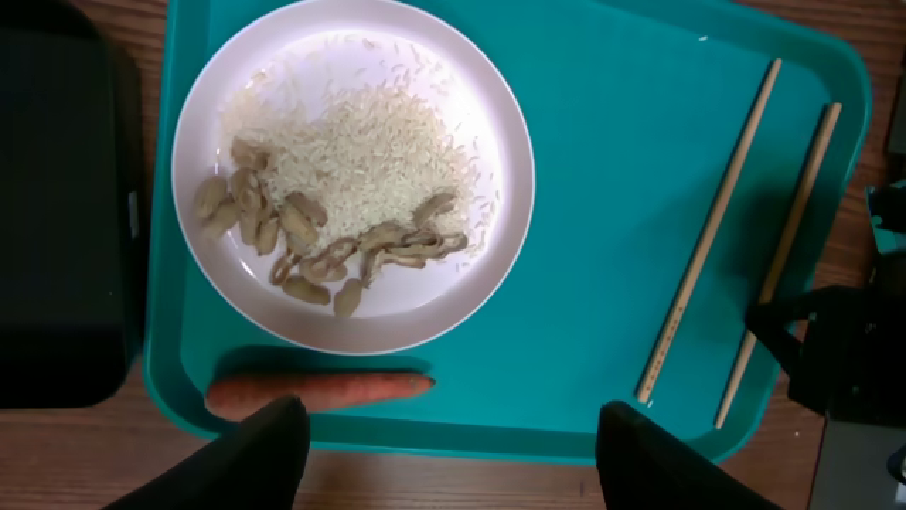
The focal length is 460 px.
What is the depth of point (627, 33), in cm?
26.7
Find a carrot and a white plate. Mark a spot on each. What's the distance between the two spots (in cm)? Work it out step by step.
Carrot: at (241, 394), depth ≈ 25.3 cm
White plate: at (337, 44), depth ≈ 23.4 cm
Offset across the image ≈ 19.4 cm
Depth offset = 25.3 - 23.4 = 1.9 cm
Total distance = sqrt(offset across the image^2 + depth offset^2) = sqrt(19.4^2 + 1.9^2) = 19.5 cm
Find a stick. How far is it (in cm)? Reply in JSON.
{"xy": [731, 177], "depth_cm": 29.7}
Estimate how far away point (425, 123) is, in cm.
24.9
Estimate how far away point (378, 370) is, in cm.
28.5
